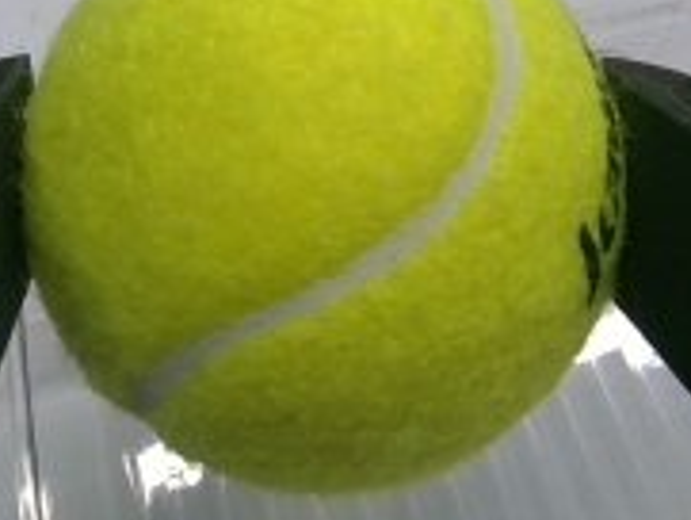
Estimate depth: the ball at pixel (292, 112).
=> The depth at the ball at pixel (292, 112) is 7.8 centimeters.
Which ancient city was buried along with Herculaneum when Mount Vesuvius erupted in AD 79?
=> Pompeii
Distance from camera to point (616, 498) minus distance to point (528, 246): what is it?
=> The distance from the camera to point (616, 498) exceeds that to point (528, 246) by 11.0 centimeters.
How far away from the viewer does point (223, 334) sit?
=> Point (223, 334) is at a depth of 8.2 centimeters.
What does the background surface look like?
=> It is a pale grey, shiny surface with ridges or lines and a few bright reflections.
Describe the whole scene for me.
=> A fuzzy yellow-green tennis ball with a pale curved seam fills most of the view, with part of some black printing showing on its right side. Dark gripper fingers are on either side of it. Behind it is a pale grey, ridged surface with bright glints of light.
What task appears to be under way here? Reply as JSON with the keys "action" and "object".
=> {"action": "gripping", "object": "tennis ball"}
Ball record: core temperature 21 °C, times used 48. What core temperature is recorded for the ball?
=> The recorded core temperature of the ball is 21 °C.
